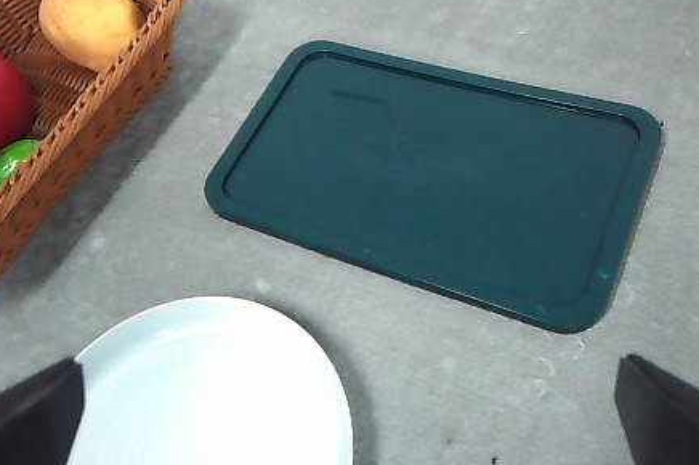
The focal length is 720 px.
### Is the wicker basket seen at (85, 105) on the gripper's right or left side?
Left.

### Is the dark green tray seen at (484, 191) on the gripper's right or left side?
Right.

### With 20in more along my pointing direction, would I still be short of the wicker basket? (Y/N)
N.

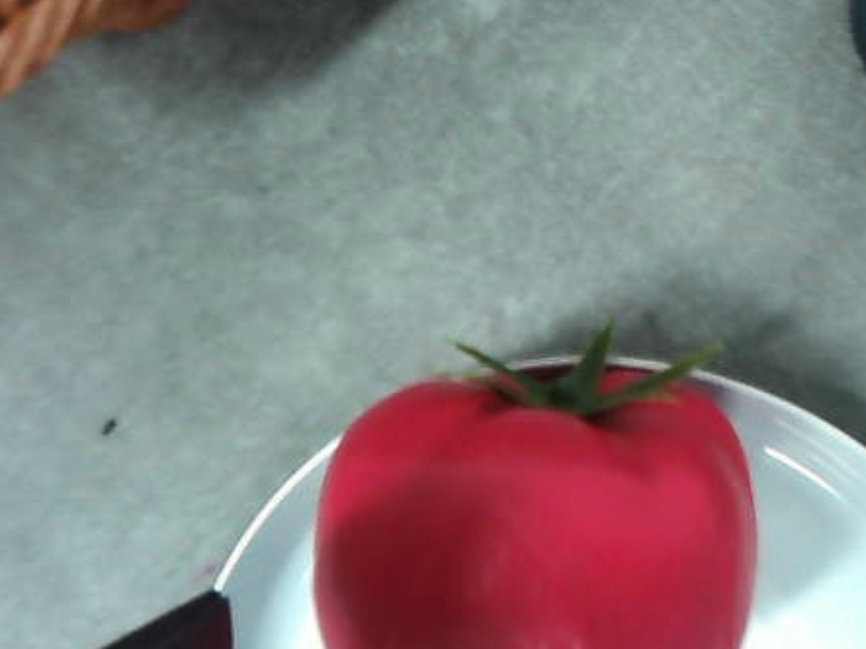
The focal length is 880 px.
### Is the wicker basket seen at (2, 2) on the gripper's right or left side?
Left.

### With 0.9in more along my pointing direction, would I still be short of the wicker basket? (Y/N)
Y.

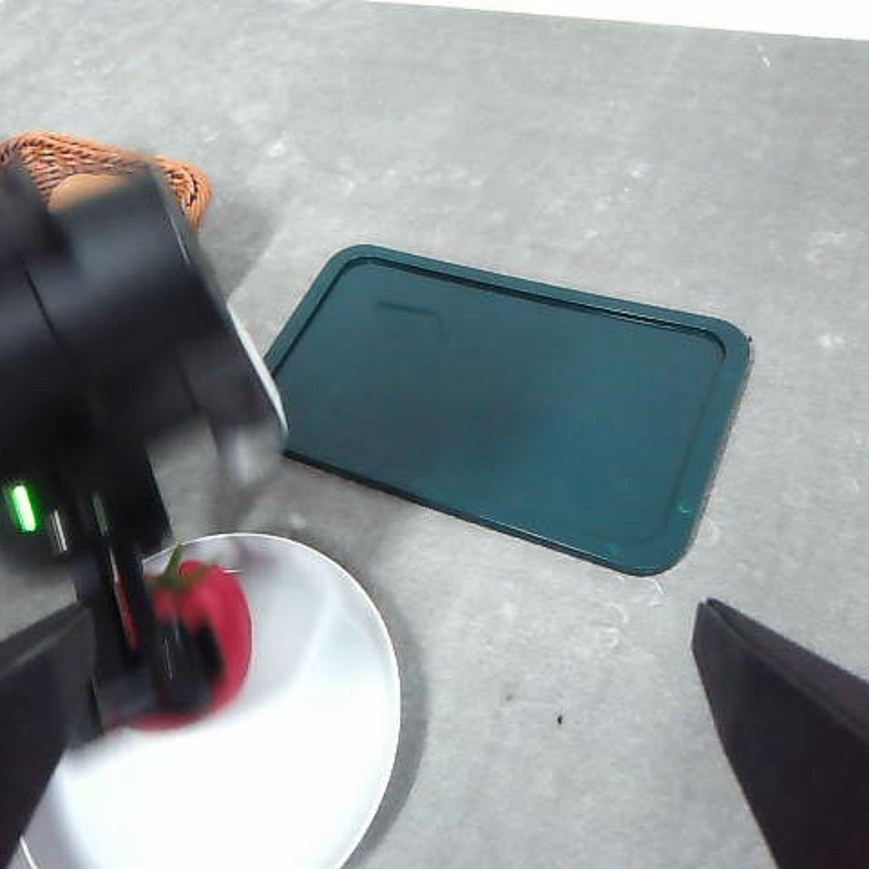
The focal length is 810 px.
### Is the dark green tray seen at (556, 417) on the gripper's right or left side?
Right.

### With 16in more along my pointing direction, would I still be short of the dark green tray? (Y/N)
N.

